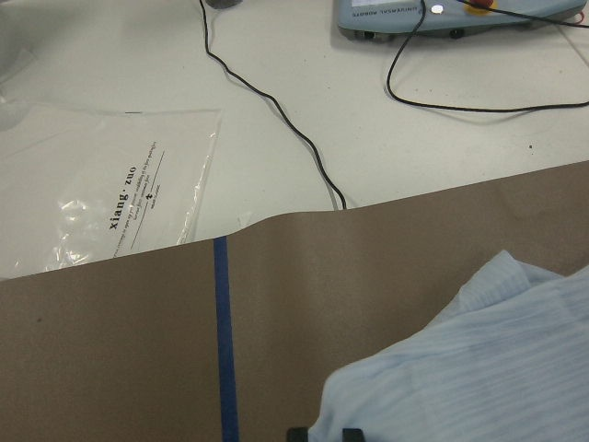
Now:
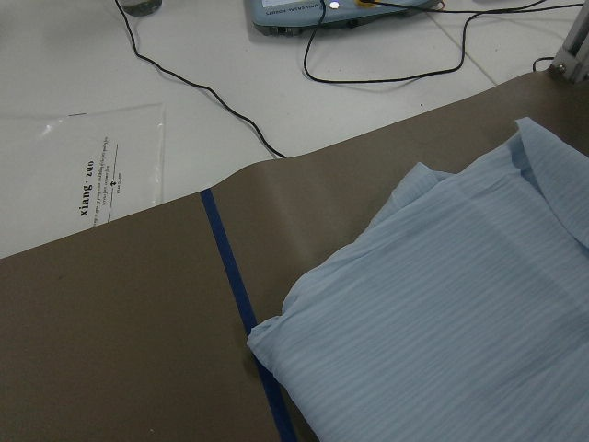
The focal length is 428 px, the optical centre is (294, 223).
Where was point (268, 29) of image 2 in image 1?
[353, 33]
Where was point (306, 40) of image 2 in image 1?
[395, 49]
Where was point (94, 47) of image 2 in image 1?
[167, 40]
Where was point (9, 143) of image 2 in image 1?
[63, 136]
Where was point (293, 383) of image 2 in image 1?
out of view
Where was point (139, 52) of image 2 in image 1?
[210, 50]
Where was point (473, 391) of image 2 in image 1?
out of view
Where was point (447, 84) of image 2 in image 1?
[571, 122]
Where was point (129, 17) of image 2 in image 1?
[208, 8]
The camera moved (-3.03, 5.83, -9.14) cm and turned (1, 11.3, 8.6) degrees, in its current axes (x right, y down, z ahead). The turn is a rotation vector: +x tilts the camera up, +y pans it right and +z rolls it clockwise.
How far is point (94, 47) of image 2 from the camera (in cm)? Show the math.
Same point in image 1: (167, 40)
Lens distortion: small
With the camera's turn undone = (167, 40) rotated by (-1, -11.3, -8.6) degrees = (41, 62)
Shift in x = 41 − 94 = -53 px
Pixels from centre = 41 − 294 = -253 px
Depth = (focal length × move right − pixels from centre × move ahead) ÷ shift = (428 × (-3.03) − (-253) × (-9.14)) ÷ (-53) = (-1296.84 − 2312.42) ÷ (-53) = -3609.26 ÷ (-53) = 68.1 cm
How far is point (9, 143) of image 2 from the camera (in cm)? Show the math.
Same point in image 1: (63, 136)
Lens distortion: small
With the camera's turn undone = (63, 136) rotated by (-1, -11.3, -8.6) degrees = (-72, 179)
Shift in x = -72 − 9 = -81 px
Pixels from centre = -72 − 294 = -366 px
Depth = (focal length × move right − pixels from centre × move ahead) ÷ shift = (428 × (-3.03) − (-366) × (-9.14)) ÷ (-81) = (-1296.84 − 3345.24) ÷ (-81) = -4642.08 ÷ (-81) = 57.3 cm
